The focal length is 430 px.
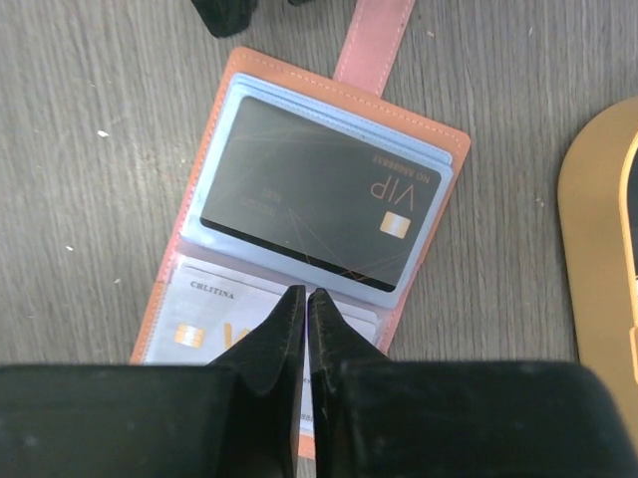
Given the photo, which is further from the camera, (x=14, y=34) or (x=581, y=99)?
(x=581, y=99)

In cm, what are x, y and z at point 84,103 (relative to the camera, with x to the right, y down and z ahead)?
(-9.4, -5.4, 17.0)

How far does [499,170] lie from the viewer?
190 millimetres

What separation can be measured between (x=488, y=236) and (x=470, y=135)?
0.045 metres

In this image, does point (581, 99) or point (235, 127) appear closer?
point (235, 127)

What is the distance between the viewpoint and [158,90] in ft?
0.564

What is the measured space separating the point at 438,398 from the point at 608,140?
16.8 centimetres

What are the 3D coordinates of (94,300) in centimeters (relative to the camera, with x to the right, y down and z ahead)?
(-9.6, 2.6, 18.1)

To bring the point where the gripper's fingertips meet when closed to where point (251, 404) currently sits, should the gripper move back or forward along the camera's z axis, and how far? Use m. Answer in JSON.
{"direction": "back", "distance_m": 0.105}

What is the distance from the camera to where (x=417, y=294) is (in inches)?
7.66

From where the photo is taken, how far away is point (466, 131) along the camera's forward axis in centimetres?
18.6

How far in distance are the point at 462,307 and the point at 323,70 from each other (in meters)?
0.120

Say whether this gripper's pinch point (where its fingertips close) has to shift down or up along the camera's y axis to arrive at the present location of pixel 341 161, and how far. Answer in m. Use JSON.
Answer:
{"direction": "up", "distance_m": 0.050}

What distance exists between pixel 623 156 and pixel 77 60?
20.6cm

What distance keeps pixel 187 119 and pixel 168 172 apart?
0.075ft

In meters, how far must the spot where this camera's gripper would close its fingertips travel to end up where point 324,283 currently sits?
0.032

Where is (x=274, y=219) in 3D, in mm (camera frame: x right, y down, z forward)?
(-18, -8, 173)

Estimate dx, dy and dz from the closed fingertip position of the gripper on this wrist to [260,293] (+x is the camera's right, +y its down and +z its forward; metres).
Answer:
(-0.019, 0.003, 0.029)

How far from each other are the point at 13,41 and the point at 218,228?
10.7 cm

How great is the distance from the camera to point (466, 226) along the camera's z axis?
192mm

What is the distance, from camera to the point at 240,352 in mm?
88

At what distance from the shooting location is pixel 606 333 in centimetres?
17.4

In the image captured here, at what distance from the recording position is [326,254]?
0.581 ft

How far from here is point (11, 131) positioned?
0.169 metres
